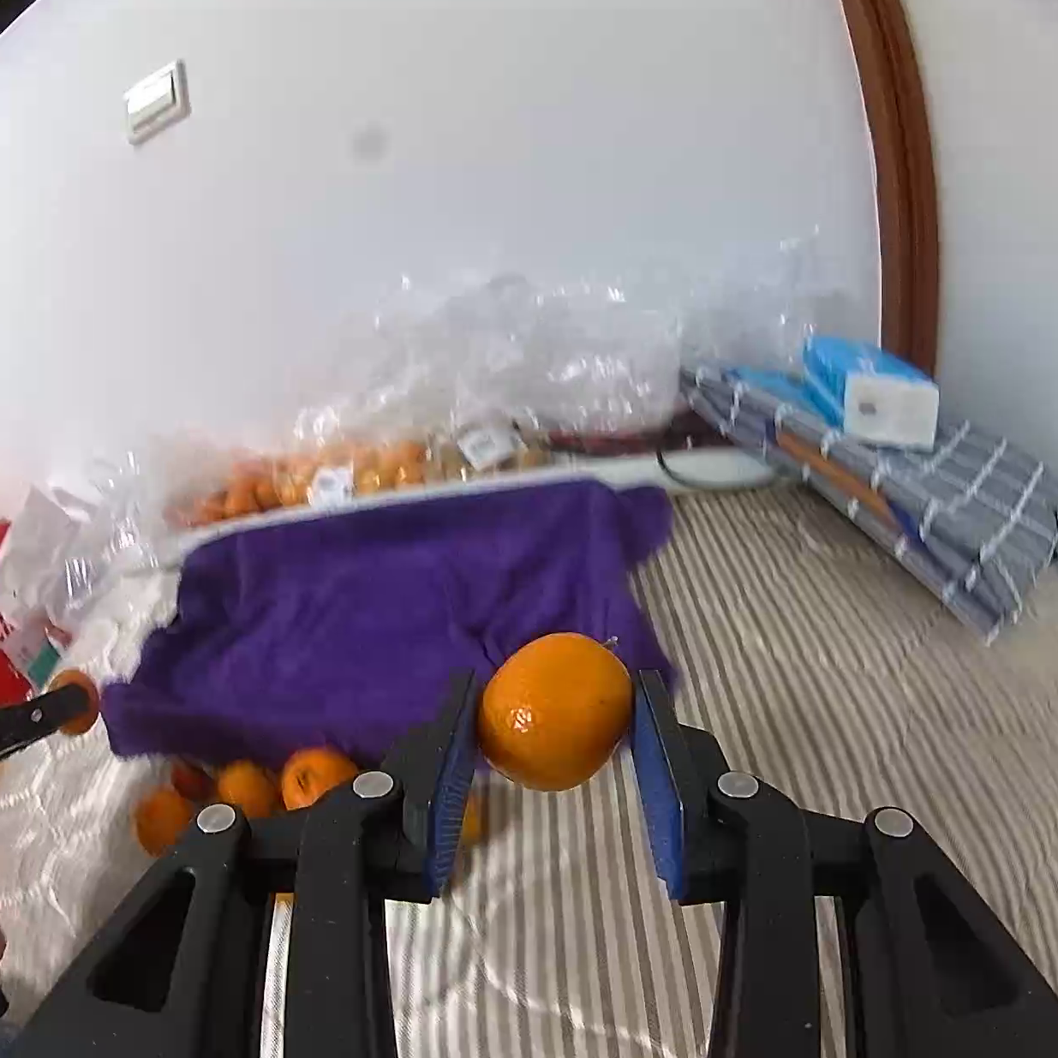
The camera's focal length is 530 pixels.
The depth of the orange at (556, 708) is 4in.
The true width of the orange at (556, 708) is 1in.
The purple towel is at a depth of 13in.
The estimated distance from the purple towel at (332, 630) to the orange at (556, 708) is 11in.
